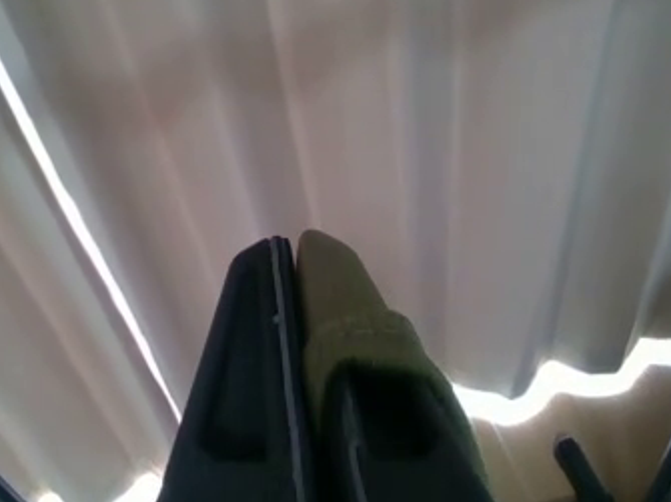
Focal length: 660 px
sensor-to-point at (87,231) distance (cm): 69.6
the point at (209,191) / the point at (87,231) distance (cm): 14.4
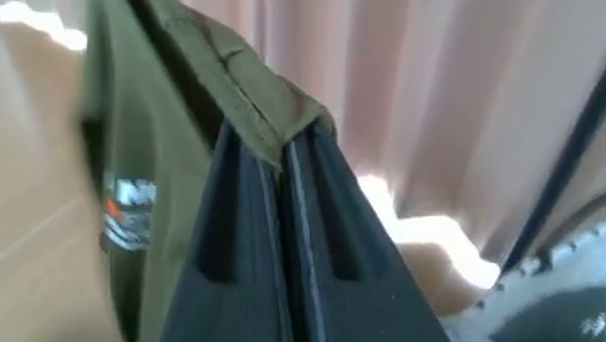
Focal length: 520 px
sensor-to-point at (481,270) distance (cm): 111.0
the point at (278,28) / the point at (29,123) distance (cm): 82.7
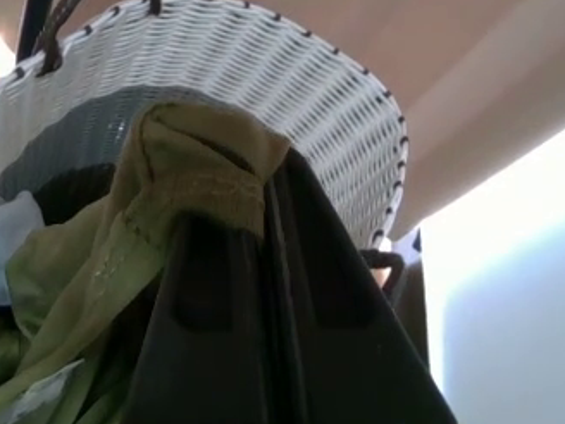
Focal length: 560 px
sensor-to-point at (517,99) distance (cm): 86.3
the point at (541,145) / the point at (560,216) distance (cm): 11.8
